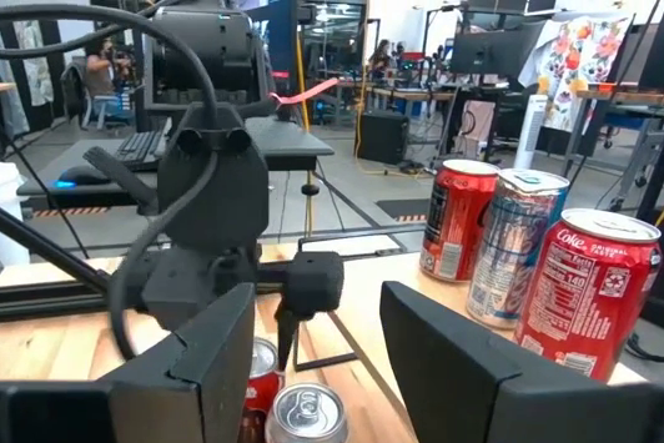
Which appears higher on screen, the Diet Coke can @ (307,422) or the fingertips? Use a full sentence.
The fingertips are higher in the image.
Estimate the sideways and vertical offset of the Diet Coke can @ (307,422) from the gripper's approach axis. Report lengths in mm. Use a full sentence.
The in-plane displacement from the gripper axis to the Diet Coke can @ (307,422) amounts to 7 mm to the right and 183 mm down.
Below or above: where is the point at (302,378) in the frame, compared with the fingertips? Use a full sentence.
The point at (302,378) appears below the fingertips in the frame.
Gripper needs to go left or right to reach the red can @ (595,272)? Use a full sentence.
To line up with the red can @ (595,272), the gripper must shift right.
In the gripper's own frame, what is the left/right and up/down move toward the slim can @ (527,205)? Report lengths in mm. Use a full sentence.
In the gripper's own frame, pointing the fingers straight at the slim can @ (527,205) calls for a shift of 182 mm to the right and 41 mm down.
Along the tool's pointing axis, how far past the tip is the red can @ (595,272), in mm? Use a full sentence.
The gripper's remaining advance to be level with the red can @ (595,272) is 133 mm.
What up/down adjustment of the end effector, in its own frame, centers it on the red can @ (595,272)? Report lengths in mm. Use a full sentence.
The up/down offset of the red can @ (595,272) from the tool axis, in the gripper frame, is 61 mm down.
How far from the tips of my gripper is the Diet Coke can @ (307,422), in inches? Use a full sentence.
From the end effector fingertips to the Diet Coke can @ (307,422) it is 8.9 in.
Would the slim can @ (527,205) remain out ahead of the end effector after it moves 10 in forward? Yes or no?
No.
